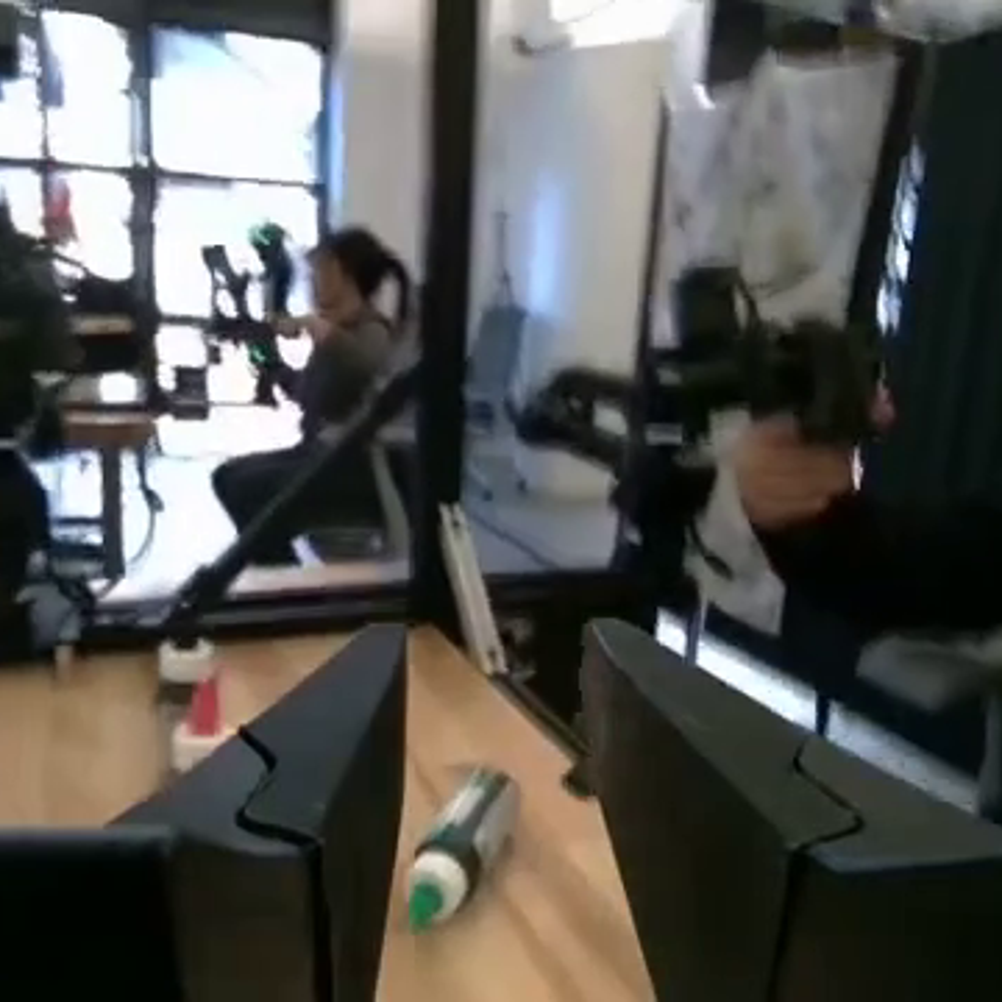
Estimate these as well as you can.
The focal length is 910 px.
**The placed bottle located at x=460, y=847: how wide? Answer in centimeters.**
3.5cm

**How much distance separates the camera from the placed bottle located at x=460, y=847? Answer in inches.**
17.0in

